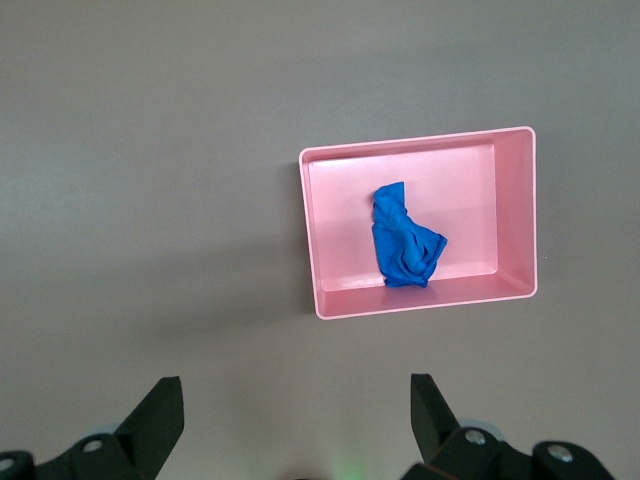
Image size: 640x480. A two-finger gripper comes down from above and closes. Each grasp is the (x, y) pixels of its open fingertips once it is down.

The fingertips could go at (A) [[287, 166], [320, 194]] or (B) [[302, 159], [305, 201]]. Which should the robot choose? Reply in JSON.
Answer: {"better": "A", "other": "too_narrow"}

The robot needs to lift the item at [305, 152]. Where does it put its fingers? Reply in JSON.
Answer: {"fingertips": [[286, 151], [320, 173]]}

